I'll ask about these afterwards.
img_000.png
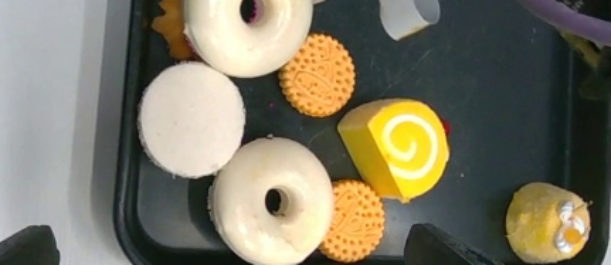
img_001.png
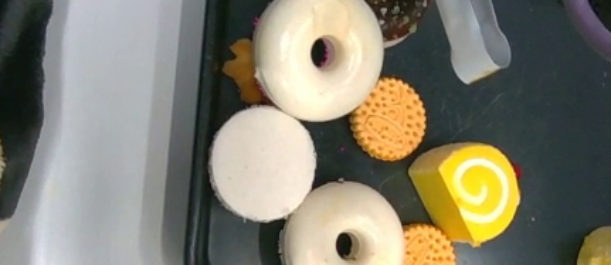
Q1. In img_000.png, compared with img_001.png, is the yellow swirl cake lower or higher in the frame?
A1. higher

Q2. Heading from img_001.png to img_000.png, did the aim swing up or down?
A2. down

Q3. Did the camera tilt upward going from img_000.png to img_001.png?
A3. yes

